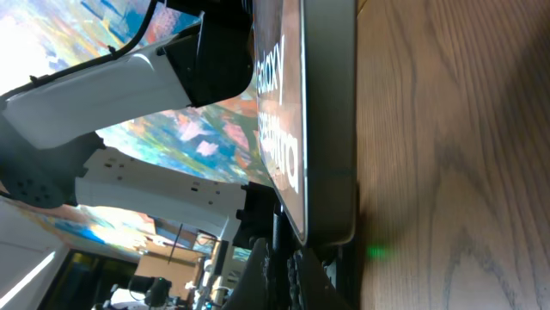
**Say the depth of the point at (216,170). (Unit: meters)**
1.499

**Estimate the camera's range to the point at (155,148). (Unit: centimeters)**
142.3

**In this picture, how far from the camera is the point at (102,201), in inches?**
12.5

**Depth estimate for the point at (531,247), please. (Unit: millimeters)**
188

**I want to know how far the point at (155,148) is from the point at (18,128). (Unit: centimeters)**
122.2

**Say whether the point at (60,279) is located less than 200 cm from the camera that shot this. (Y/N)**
N

